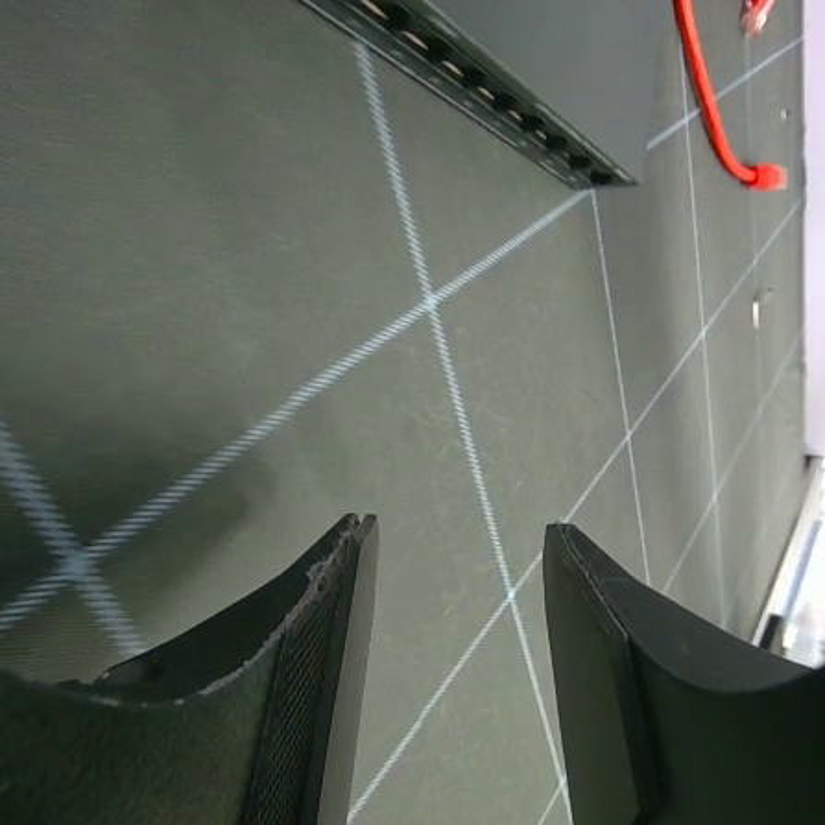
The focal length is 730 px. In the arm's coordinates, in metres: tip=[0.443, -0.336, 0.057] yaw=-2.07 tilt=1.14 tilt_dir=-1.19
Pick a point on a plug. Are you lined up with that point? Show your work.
Plug: at (768, 178)
Spot straight below the gripper: (322, 512)
Offset right in the picture ≈ 0.336 m
Offset up in the picture ≈ 0.146 m
Picture right, in the arm's axes = (cos(yaw), sin(yaw)) = (cos(-2.07), sin(-2.07)) = (-0.479, -0.878)
Picture up, in the arm's axes = (-sin(yaw), cos(yaw)) = (0.878, -0.479)
Move = offset right * picture right + offset up * picture up = 0.336 * (-0.479, -0.878) + 0.146 * (0.878, -0.479) = (-0.033, -0.365) m
Target = tip + move = (0.443, -0.336) + (-0.033, -0.365) = (0.410, -0.701) m
Distance to move = sqrt((-0.033)^2 + (-0.365)^2) = 0.366 m
Lined up (within 0.02 m)? 0.366 >= 0.02, so no
